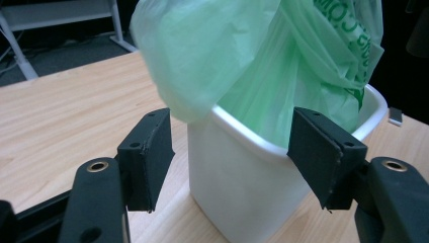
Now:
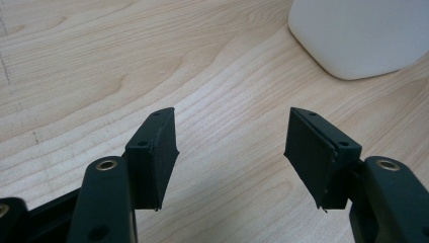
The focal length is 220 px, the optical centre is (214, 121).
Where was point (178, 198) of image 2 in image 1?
out of view
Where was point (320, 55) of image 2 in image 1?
[212, 218]
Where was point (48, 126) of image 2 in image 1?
out of view
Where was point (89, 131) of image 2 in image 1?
out of view
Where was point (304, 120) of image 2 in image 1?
on the gripper
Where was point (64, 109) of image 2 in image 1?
out of view
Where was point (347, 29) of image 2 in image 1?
[221, 209]
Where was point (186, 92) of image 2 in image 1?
out of view
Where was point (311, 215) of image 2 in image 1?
out of view
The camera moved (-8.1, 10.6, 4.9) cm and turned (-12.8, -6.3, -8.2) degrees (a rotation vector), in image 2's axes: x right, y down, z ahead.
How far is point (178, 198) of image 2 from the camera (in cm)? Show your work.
Same point in image 1: out of view, so can't triangulate
Estimated depth ≈ 12.1 cm
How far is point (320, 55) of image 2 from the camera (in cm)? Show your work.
Same point in image 1: (212, 218)
Lens distortion: small
Corrected for the turn = (212, 218) rotated by (12.8, 6.3, 8.2) degrees = (226, 164)
Disparity in y = 164 - 55 = 109 px
Pixels from centre = 164 - 121 = 43 px
Depth = (focal length · move down - pixels from centre · move ahead) / disparity = (220 · 10.6 - 43 · 4.9) / 109 = (2332 - 210.7) / 109 = 2121.3 / 109 = 19.5 cm
